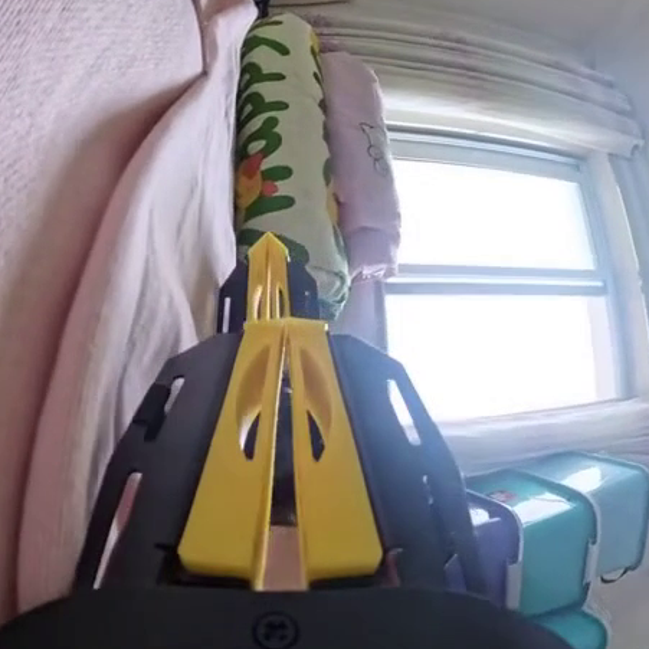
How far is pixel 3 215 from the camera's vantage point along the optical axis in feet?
0.39

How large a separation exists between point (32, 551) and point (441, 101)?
224.1 centimetres

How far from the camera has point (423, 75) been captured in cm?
180.6

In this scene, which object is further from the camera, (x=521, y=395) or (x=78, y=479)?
(x=521, y=395)

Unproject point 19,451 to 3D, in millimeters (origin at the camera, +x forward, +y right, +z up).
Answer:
(127, -120, -51)

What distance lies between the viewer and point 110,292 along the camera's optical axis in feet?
0.53

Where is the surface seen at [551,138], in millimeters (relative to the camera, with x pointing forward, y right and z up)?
(2098, 1398, 1103)

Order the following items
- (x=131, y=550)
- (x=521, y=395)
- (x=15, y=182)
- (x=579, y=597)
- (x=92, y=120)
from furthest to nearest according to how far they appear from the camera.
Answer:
(x=521, y=395) > (x=579, y=597) > (x=92, y=120) > (x=15, y=182) > (x=131, y=550)

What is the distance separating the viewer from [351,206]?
1152 mm

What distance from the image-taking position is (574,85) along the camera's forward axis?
190.5 centimetres

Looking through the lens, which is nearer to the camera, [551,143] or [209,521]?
[209,521]

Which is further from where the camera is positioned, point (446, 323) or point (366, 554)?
point (446, 323)

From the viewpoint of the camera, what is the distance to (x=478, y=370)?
75.71 inches

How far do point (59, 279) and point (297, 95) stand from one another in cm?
109.2

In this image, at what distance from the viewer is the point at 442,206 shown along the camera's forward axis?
6.926ft

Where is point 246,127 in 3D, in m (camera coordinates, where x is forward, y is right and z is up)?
(0.998, -0.202, 0.531)

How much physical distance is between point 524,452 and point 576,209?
162.7cm

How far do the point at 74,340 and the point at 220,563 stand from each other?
0.13m

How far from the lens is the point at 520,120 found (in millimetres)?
1941

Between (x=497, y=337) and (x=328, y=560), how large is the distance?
209.7 centimetres

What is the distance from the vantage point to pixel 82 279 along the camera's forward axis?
6.52 inches

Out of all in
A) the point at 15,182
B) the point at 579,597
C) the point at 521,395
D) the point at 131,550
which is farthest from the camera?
the point at 521,395

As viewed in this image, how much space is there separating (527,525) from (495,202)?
1752 millimetres
